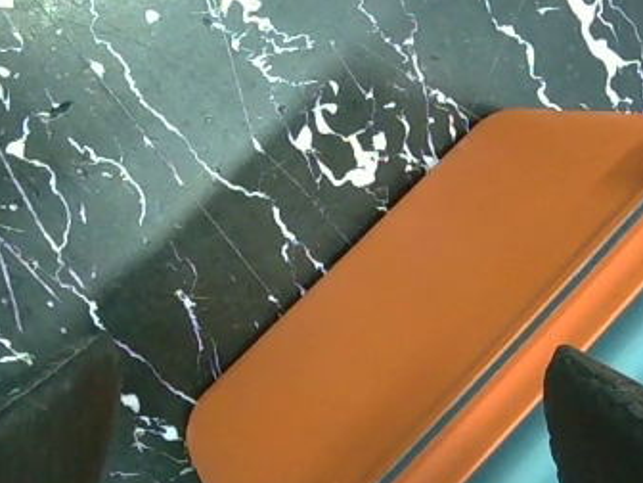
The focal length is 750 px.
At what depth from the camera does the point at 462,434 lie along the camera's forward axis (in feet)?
0.603

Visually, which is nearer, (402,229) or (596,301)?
(596,301)

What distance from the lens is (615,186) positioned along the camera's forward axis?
0.696 ft

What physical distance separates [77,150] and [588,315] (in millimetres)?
182

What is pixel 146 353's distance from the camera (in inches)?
11.64

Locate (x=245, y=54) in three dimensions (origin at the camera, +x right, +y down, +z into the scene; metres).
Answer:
(-0.028, -0.071, 0.287)

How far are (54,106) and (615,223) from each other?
0.189 metres

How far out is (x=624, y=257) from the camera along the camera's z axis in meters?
0.194

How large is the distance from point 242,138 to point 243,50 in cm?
3.3

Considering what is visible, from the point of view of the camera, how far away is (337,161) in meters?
0.311

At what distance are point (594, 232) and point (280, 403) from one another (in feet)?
0.361

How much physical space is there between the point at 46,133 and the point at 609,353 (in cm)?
19.8

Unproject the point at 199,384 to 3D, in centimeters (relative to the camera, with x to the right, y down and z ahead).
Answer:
(-5.0, 5.8, 30.7)

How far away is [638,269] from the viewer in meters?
0.189

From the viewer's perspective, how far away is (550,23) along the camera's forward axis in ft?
1.107

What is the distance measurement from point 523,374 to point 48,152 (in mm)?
179

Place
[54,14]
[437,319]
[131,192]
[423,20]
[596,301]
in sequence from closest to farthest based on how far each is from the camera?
[596,301] < [437,319] < [54,14] < [131,192] < [423,20]

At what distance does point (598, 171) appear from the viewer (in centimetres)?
22.2

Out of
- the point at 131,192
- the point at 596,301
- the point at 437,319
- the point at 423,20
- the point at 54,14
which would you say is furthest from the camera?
the point at 423,20

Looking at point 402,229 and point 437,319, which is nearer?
point 437,319

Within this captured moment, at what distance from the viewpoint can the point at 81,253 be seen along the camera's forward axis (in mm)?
278

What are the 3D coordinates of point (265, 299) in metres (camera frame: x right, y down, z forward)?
(-0.023, 0.024, 0.311)

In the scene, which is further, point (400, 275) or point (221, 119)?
point (221, 119)
